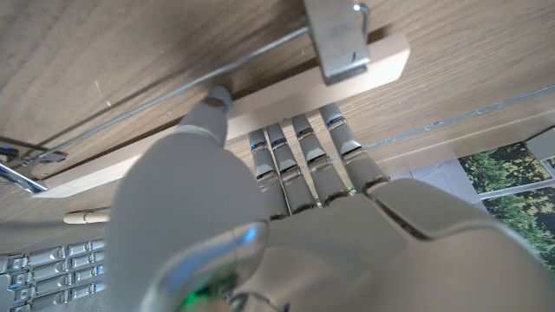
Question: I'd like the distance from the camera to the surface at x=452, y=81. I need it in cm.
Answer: ~14.8cm

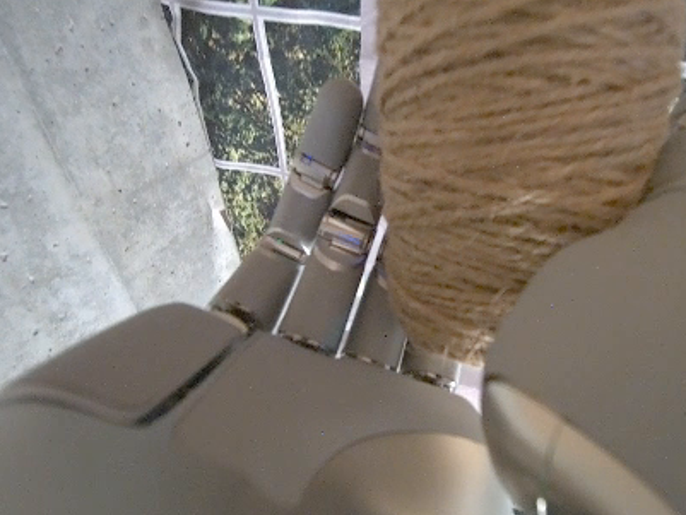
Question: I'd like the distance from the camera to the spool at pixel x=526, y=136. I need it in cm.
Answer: ~6.1cm

